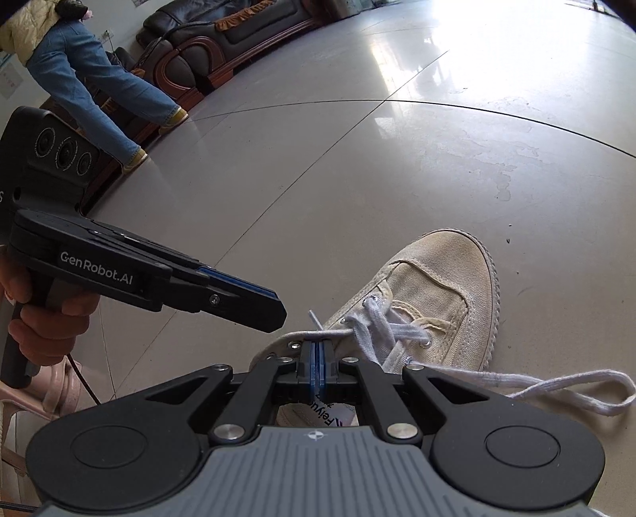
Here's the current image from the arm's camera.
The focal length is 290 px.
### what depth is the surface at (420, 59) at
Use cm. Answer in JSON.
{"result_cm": 51.6}

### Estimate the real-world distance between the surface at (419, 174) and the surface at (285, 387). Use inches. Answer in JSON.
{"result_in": 11.2}

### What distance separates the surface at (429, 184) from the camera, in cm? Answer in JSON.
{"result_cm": 28.7}

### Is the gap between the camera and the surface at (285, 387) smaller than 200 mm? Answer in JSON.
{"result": true}

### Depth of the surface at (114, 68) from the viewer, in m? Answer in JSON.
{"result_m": 1.031}

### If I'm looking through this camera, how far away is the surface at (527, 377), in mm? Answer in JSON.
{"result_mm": 146}

